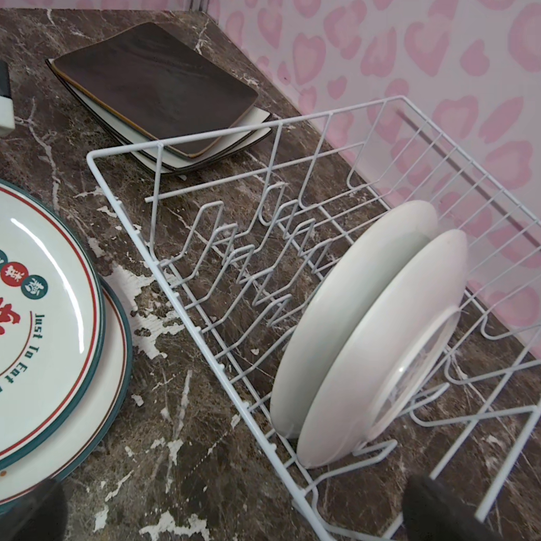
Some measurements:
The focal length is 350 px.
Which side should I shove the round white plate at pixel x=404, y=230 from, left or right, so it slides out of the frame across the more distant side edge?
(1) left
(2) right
(2)

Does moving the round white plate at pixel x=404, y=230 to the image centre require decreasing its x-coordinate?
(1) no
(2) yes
(2)

